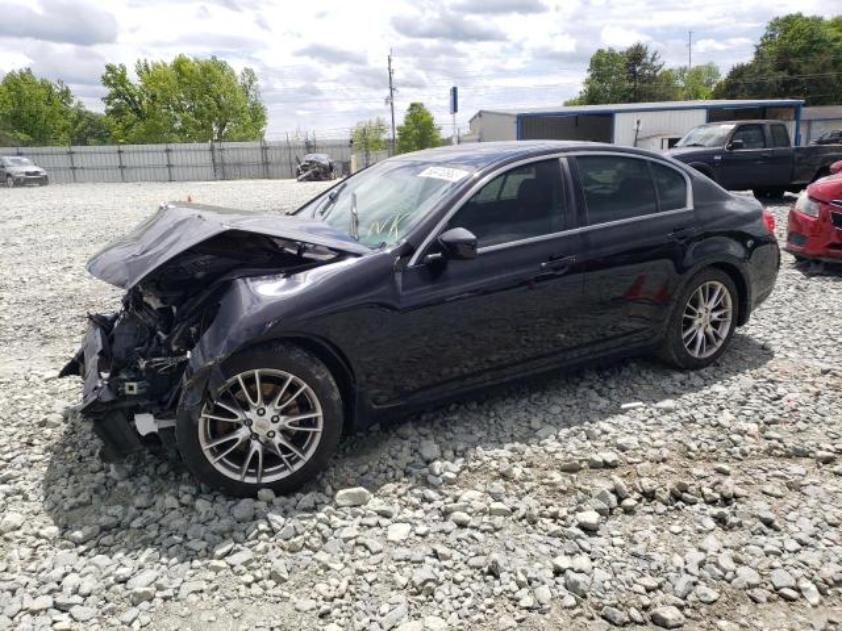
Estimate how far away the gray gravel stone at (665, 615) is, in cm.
263.1
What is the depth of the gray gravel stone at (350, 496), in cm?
343.9
